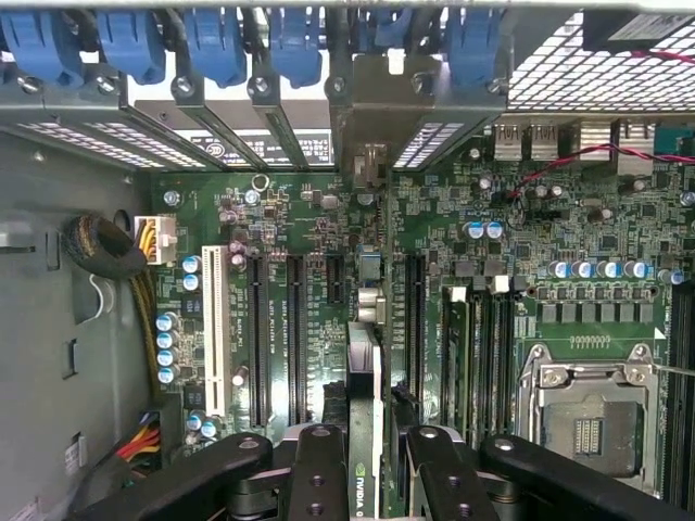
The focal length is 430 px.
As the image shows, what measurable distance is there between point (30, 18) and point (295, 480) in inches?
4.55

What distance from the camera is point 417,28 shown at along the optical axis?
0.332 feet

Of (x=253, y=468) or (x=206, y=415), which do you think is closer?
(x=253, y=468)

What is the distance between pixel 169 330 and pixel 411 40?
18.0 cm

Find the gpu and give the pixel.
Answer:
[365, 358]

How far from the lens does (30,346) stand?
0.145m

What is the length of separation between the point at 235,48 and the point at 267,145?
69 mm

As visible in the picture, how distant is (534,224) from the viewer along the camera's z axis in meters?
0.222

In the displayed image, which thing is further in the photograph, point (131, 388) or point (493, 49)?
point (131, 388)

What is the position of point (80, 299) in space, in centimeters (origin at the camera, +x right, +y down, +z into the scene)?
(-10.8, 1.4, 17.2)

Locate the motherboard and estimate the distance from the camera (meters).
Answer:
[326, 216], 0.222 meters

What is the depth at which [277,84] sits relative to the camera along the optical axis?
11.0 cm

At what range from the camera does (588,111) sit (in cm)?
18.0

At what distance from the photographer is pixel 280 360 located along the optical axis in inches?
8.84

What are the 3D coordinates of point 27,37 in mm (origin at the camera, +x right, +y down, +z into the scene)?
(-72, -51, 95)

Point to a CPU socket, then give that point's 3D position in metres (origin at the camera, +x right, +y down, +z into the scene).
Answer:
(593, 418), at (0.132, 0.082, 0.227)

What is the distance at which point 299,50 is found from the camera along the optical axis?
9.6 cm

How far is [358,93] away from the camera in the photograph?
0.113m

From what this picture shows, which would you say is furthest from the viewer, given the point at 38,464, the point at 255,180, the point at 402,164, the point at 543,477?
the point at 255,180

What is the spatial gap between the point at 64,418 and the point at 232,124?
0.424 ft
